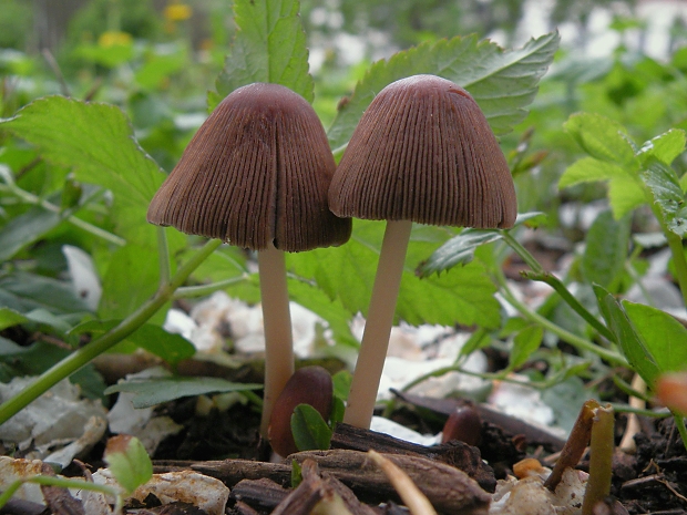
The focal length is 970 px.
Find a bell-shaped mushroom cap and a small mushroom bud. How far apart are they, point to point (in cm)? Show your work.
Bell-shaped mushroom cap: pixel (256, 176), depth ≈ 16.0 cm
Small mushroom bud: pixel (295, 395), depth ≈ 17.5 cm
Offset across the image ≈ 3.9 cm
Depth offset = 17.5 - 16.0 = 1.5 cm
Total distance = √(offset across the image² + depth offset²) = √(3.9² + 1.5²) = 4.2 cm
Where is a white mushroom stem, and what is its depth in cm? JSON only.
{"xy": [377, 325], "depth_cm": 17.0}
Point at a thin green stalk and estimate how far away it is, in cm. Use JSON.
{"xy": [557, 328], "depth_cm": 21.5}
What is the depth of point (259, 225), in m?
0.158
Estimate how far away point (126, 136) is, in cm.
18.7
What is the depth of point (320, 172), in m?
0.165
